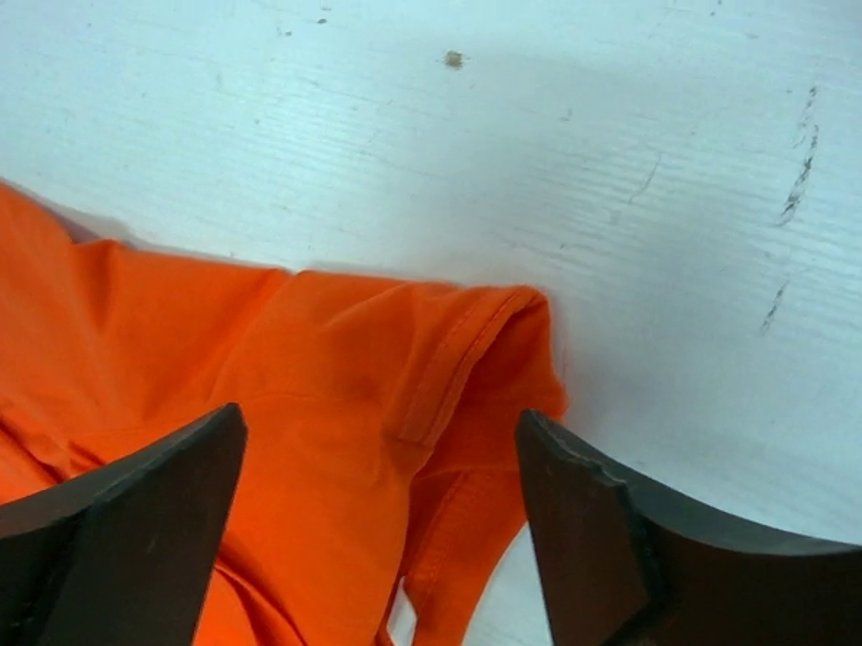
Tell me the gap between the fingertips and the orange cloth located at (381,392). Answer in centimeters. 5.6
